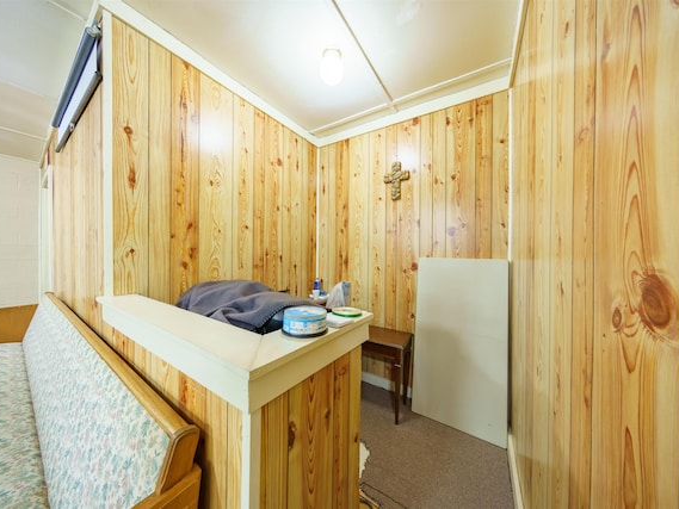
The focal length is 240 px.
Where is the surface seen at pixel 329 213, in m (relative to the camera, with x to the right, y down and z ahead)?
(-0.09, -0.41, 2.39)

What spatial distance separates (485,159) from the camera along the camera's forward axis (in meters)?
1.67

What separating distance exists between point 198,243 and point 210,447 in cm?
120

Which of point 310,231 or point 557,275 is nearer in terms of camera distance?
point 557,275

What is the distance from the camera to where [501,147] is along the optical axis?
1617 millimetres

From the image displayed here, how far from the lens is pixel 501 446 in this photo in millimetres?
1434

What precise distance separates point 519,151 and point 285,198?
5.65ft

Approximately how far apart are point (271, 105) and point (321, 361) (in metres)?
2.05

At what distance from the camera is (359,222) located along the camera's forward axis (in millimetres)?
2211

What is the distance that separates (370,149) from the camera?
7.06 feet

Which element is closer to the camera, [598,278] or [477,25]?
[598,278]

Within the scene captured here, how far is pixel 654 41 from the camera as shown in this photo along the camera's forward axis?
1.08 ft

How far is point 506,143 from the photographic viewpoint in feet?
5.26

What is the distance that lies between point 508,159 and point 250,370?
1.97 m

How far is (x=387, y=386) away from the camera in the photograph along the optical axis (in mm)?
2039

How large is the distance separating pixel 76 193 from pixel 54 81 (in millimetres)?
835

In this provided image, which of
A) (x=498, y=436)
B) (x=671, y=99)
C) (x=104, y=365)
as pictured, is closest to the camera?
(x=671, y=99)

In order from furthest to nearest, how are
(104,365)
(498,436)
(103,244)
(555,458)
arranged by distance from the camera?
(498,436) → (103,244) → (104,365) → (555,458)

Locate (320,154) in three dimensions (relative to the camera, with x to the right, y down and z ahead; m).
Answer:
(-0.19, -1.05, 2.47)

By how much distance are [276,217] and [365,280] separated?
99cm

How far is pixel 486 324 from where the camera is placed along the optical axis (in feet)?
5.09

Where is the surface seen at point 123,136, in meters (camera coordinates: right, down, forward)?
(-1.06, -0.58, 1.19)

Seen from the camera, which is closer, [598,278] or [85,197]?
[598,278]
